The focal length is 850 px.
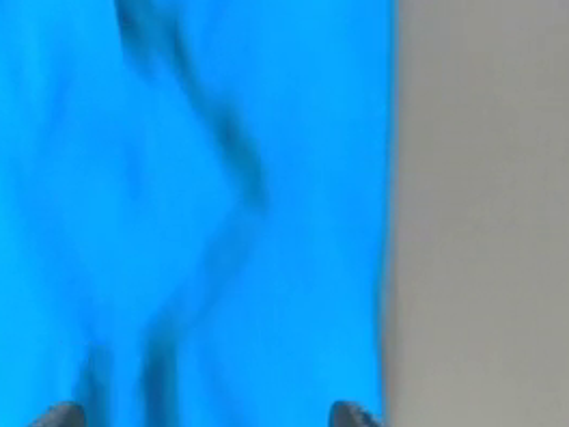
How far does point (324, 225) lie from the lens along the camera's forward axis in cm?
31.8

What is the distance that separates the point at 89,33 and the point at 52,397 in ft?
0.477

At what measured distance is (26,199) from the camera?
33.7cm

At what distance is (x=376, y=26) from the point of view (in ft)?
1.062

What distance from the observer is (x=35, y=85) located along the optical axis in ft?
1.093

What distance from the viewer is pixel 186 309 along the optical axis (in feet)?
1.040

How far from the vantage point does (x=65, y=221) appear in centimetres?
33.1

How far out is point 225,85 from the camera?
0.327 metres

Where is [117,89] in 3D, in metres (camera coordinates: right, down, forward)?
(-0.065, -0.047, 0.328)

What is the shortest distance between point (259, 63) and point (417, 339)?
12.0 centimetres

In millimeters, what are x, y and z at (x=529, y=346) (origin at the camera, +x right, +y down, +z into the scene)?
(91, 50, 317)

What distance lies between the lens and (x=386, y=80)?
324mm

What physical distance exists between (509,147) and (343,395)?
111 mm

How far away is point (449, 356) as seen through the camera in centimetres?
32.1

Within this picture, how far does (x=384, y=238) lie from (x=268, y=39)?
0.086m

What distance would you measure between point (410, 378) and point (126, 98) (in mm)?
153

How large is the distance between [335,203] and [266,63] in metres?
0.059

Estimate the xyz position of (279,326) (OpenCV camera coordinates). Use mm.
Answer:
(-2, 43, 315)
